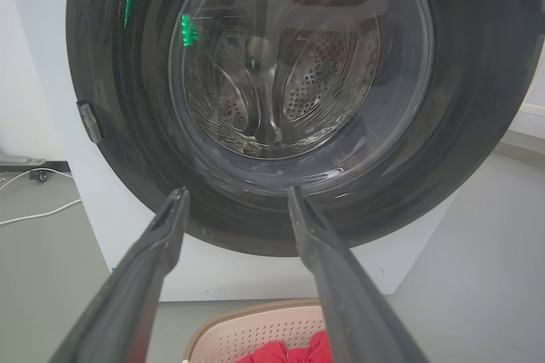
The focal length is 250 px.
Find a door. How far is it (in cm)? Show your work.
Pixel: (132, 129)
Endpoints: (85, 128), (506, 128)
Span in pixels = 506 − 85 = 421 px
Actual span ≈ 48.7 cm
Depth = focal length × actual span ÷ span in pixels = 250 × 48.7 ÷ 421 = 28.9 cm
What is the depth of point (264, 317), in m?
0.429
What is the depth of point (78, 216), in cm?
82.4
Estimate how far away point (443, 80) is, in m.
0.276
